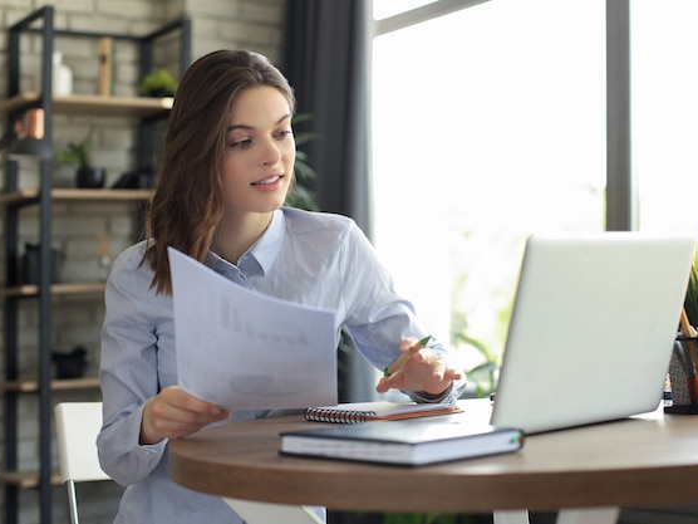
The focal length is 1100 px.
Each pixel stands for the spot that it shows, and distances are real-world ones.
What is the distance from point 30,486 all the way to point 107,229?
1.08 meters

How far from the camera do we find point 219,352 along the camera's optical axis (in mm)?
1244

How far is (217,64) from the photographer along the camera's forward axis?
1748 mm

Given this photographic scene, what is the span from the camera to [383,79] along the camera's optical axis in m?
4.38

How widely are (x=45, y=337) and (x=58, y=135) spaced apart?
0.94m

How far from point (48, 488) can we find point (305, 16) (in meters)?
2.13

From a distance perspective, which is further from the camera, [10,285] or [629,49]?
[10,285]

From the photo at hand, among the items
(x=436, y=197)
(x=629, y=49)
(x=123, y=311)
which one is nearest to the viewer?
(x=123, y=311)

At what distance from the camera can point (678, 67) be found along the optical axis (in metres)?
3.19

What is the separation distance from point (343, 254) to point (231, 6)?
3.03 meters

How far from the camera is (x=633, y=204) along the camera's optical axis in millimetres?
3272

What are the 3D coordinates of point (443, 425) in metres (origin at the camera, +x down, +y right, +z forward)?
(0.19, 0.11, 1.27)

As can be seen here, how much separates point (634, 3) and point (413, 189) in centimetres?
124

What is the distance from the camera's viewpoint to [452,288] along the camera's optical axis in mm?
4066

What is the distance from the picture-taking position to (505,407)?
48.5 inches

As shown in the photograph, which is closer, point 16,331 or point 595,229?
point 595,229

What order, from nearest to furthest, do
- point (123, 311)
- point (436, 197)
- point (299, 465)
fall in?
point (299, 465) < point (123, 311) < point (436, 197)

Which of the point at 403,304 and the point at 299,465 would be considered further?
the point at 403,304

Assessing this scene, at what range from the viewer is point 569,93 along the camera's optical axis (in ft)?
11.7

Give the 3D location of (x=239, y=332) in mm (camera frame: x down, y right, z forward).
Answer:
(78, -122, 1224)

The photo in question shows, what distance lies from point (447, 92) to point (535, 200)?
0.63 m

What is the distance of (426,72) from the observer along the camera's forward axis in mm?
4186

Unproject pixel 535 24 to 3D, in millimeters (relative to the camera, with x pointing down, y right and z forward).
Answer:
(-798, 627, 3705)
